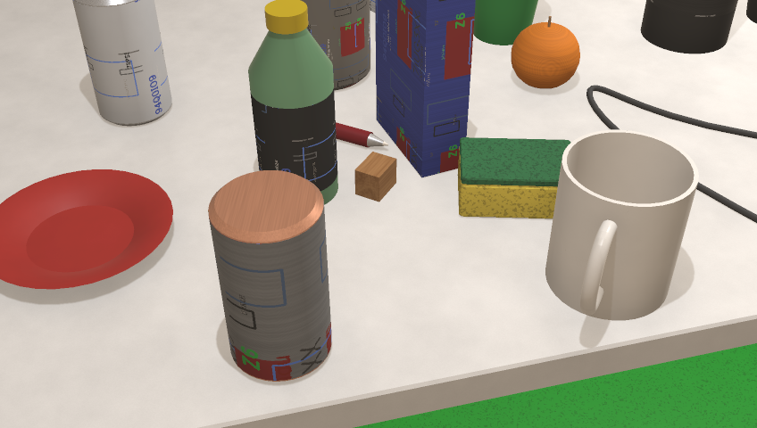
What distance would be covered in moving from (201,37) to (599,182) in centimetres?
48.5

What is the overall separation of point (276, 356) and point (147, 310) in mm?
121

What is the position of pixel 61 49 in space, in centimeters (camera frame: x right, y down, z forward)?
(-32.8, -17.0, 90.3)

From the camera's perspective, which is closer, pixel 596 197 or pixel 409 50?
pixel 596 197

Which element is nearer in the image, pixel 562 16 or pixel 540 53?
pixel 540 53

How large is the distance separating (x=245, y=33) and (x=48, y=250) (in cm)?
37.2

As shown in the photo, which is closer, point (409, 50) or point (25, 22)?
point (409, 50)

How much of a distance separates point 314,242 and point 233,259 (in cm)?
4.6

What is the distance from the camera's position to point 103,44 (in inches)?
28.81

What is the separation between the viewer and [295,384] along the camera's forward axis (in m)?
0.548

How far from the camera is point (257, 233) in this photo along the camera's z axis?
475 mm

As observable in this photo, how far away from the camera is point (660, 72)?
85.5 centimetres

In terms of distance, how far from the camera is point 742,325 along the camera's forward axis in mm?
593

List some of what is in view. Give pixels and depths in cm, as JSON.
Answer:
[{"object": "bottle", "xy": [294, 100], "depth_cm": 62.4}, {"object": "sponge", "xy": [509, 176], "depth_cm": 65.6}]

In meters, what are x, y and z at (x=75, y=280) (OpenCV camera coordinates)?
(-0.210, 0.046, 0.605)

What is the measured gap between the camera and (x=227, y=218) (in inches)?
19.05

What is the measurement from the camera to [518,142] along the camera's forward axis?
2.274ft

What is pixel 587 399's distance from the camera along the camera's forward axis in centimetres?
143.4
